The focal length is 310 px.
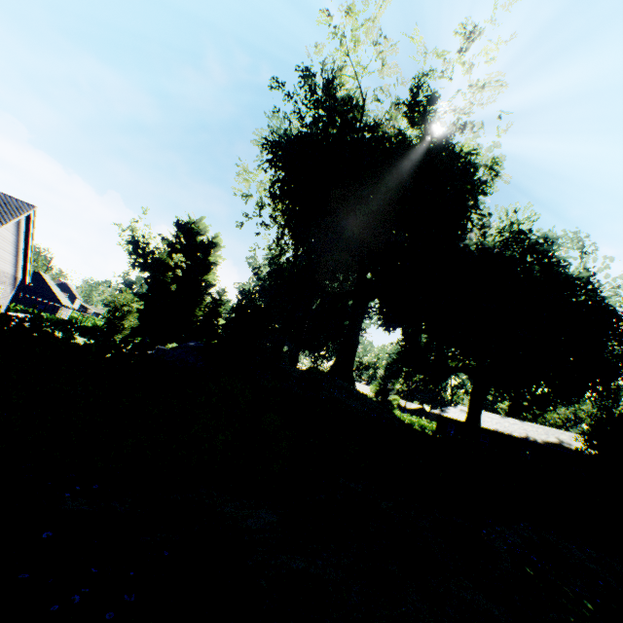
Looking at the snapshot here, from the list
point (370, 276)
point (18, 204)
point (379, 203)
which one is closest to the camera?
point (18, 204)

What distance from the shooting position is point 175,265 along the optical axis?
48.6m

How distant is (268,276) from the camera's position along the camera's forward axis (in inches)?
2334

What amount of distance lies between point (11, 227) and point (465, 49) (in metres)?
26.5

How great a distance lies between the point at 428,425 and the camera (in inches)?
3027

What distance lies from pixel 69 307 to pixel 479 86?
237ft

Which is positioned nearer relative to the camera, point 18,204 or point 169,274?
point 18,204

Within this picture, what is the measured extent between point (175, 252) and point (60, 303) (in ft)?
83.8

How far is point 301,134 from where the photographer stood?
16891 mm

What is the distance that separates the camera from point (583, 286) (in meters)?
29.3

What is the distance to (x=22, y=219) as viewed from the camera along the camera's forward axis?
19578mm

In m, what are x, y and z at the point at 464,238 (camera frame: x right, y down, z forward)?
(13.63, -6.53, 27.69)

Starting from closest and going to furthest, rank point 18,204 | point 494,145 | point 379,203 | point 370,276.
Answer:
point 18,204, point 379,203, point 494,145, point 370,276

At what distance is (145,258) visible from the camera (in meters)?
44.6

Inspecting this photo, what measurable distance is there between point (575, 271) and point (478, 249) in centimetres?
829

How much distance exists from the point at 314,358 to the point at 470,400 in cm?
3439

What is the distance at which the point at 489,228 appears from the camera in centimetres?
2850

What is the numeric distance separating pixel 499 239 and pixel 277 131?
2308cm

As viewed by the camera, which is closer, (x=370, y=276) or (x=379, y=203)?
(x=379, y=203)

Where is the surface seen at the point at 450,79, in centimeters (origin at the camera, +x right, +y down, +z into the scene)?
(687, -1150, 1543)

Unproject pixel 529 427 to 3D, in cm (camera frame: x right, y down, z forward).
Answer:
(2744, 1467, 3928)

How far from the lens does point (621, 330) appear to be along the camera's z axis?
90.5 feet
